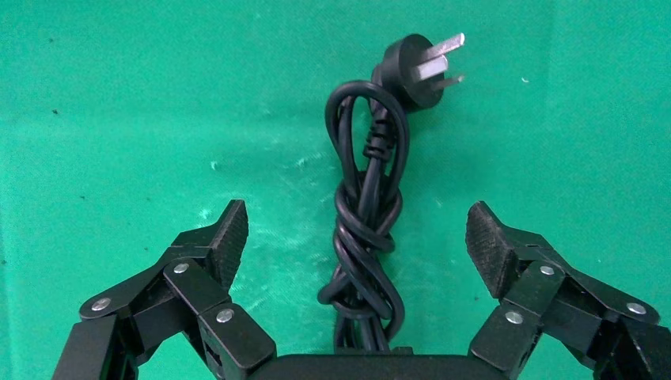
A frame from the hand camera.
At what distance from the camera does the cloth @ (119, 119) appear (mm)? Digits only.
180

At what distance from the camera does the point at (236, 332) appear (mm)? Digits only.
82

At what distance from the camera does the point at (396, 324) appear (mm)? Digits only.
163

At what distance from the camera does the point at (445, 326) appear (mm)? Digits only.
182

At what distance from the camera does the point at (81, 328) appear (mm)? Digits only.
85

